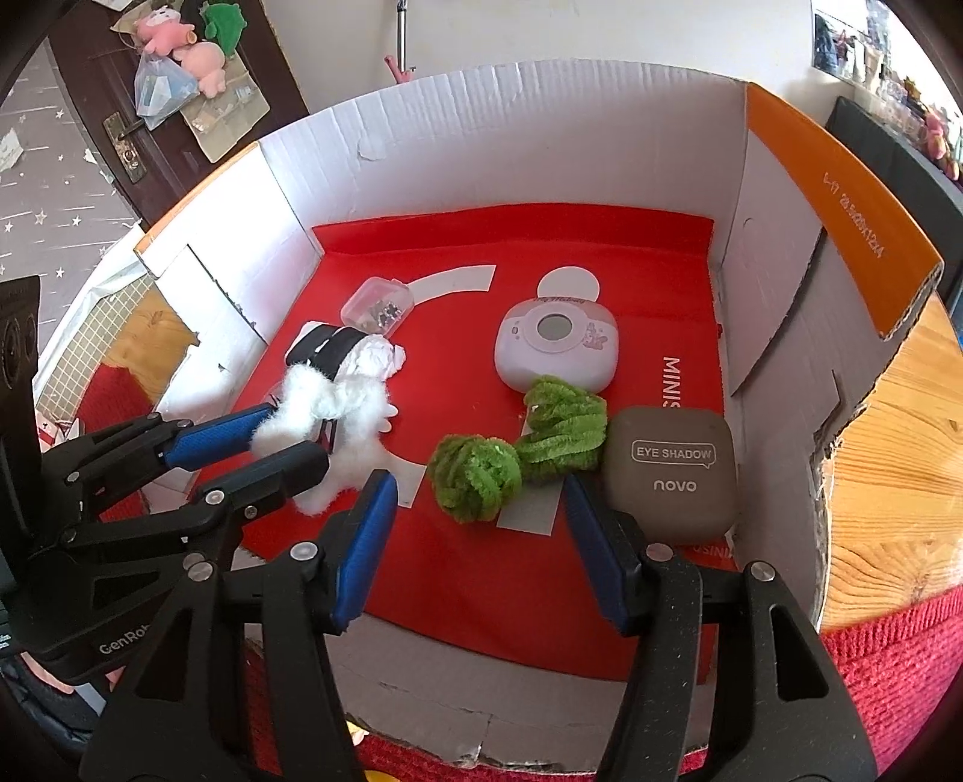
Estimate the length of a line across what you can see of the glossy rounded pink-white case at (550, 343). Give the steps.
Physical size ≈ 5.0 cm
Opposite edges: (495, 343), (619, 345)
Apparent size = √((619 − 495)² + (345 − 343)²) = 124 px
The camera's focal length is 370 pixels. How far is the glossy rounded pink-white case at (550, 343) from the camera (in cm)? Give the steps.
Distance from the camera = focal length × physical size / apparent size = 370 × 5.0 / 124 = 14.9 cm
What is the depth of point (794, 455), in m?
0.080
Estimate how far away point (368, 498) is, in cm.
9.9
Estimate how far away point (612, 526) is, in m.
0.084
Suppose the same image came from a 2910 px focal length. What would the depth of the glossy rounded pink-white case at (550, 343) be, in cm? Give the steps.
Distance from the camera = focal length × physical size / apparent size = 2910 × 5.0 / 124 = 117.3 cm
